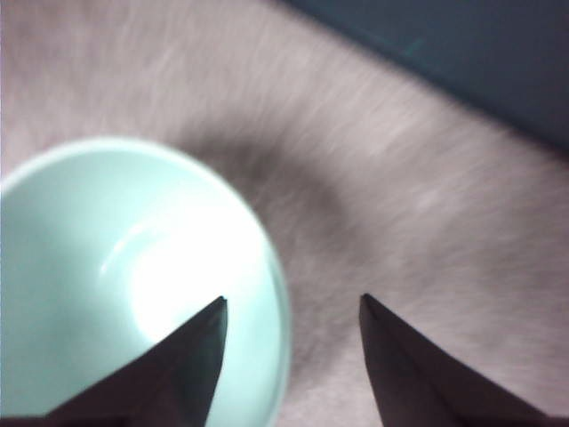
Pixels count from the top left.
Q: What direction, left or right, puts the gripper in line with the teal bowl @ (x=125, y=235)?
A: left
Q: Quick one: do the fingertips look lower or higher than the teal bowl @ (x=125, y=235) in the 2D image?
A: Lower
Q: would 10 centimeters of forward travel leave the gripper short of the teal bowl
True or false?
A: False
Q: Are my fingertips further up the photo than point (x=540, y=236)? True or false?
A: False
